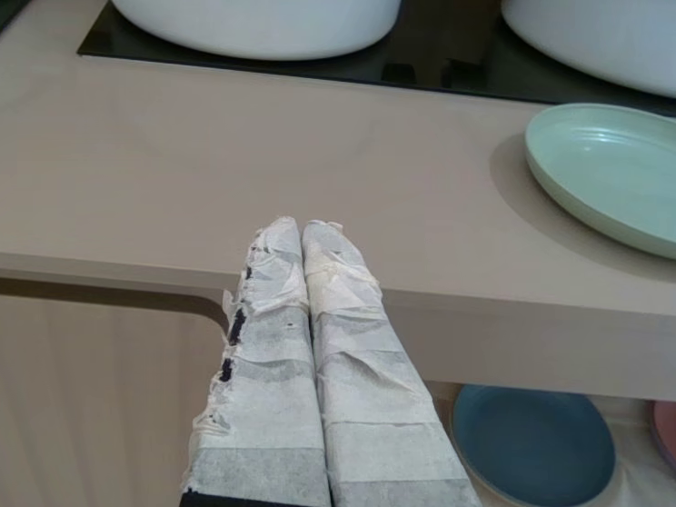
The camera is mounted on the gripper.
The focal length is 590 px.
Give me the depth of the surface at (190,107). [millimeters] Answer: Roughly 484 millimeters
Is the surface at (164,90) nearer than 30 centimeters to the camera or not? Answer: Nope
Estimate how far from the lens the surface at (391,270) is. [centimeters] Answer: Roughly 38.1 centimeters
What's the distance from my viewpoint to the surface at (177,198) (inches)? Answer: Roughly 15.5 inches
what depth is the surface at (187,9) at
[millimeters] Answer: Roughly 530 millimeters
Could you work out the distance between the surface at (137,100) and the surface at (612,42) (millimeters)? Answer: Roughly 456 millimeters
